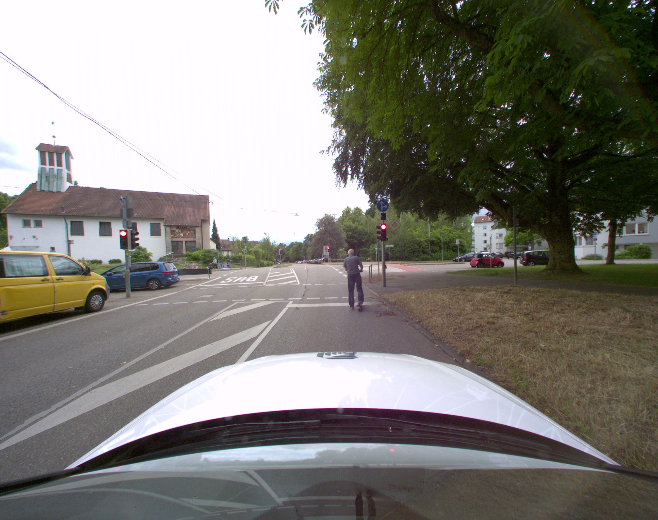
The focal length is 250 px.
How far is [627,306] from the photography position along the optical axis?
458cm

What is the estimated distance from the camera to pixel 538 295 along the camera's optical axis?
628 cm

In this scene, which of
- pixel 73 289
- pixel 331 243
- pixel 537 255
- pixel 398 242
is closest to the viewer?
pixel 73 289

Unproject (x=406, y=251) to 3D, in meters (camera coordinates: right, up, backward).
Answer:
(12.56, 1.17, -42.28)

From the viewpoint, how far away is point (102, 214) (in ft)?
127

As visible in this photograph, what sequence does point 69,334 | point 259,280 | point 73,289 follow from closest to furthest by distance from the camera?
point 69,334 < point 73,289 < point 259,280

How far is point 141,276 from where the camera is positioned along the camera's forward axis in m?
13.7

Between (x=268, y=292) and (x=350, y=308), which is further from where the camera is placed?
(x=268, y=292)

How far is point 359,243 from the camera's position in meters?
61.5

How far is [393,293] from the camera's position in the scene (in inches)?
362

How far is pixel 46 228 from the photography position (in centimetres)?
3611

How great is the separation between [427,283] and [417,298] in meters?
5.73

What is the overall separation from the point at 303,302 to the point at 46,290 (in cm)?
690

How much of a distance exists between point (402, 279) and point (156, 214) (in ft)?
145

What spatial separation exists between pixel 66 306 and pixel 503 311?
37.1ft

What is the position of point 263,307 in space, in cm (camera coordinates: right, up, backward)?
(-222, -154, -777)

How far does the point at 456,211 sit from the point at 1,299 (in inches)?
809

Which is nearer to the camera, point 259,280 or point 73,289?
point 73,289

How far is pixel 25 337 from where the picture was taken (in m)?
5.30

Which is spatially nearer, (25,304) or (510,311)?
(510,311)

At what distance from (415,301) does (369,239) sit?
182 feet

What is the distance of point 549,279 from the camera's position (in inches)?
415

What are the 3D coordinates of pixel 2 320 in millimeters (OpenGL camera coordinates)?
(-7493, -1381, -5563)
